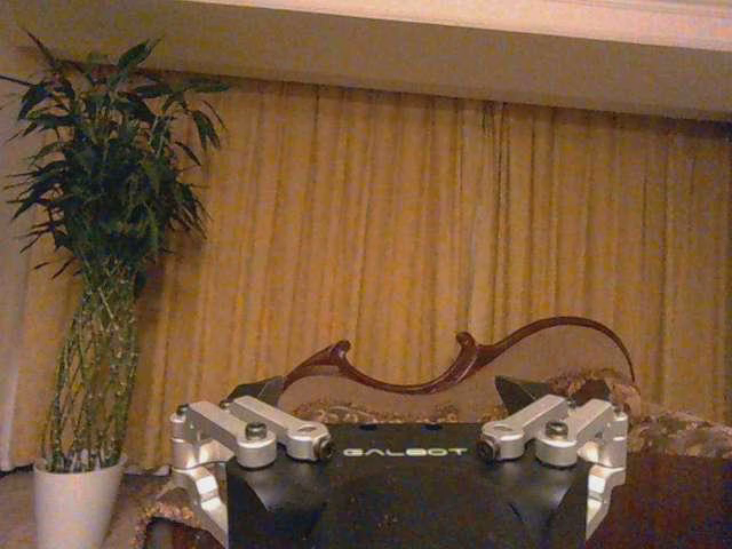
Prompt: How far are the point at (154, 34) and the white pot seen at (76, 504) from each other? Measure in metres.
Response: 2.1

Prompt: How far back from the white pot seen at (76, 504) is the point at (214, 391) along the optical axis? Measure in metres.
Response: 0.8

Prompt: which one closer to camera, the point at (411, 412) or the point at (154, 34)?
Response: point at (411, 412)

Prompt: Tell me whether the point at (40, 213) is closer to the camera than the point at (693, 56).
Response: no

Prompt: the depth at the point at (329, 45)? Measure in metres.
Response: 2.1

Prompt: The point at (329, 45) from the point at (411, 412), distance? Measure in metres.
Response: 1.7

Prompt: Give the depth of the point at (408, 398) relative to the camera. Measure in metres.
Response: 2.0

Prompt: Tell me the distance between the point at (693, 56) and the point at (214, 391). Measure in metres.
Response: 2.9

